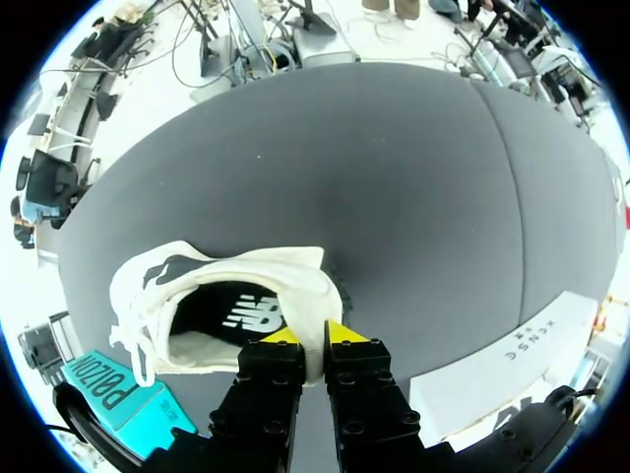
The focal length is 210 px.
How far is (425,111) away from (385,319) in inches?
9.12

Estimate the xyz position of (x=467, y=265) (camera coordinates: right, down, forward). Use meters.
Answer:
(0.164, 0.026, 0.181)

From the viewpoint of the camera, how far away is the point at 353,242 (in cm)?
19.0

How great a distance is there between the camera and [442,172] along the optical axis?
7.05 inches

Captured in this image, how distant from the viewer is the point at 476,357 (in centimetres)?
17.7

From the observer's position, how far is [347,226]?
0.190 m

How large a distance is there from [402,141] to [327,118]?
80mm

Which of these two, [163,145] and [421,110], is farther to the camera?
[163,145]

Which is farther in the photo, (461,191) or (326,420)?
(326,420)

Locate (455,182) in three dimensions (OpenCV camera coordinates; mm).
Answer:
(148, -62, 178)

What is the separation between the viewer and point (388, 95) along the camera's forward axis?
180 millimetres

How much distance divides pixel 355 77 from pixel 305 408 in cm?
40.7

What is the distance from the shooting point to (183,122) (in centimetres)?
20.2

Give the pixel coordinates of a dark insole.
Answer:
(244, 315)

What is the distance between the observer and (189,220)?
20.4 centimetres

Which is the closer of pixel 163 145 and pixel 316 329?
pixel 316 329

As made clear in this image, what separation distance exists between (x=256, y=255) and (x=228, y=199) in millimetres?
66

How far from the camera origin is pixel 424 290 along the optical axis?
0.610ft
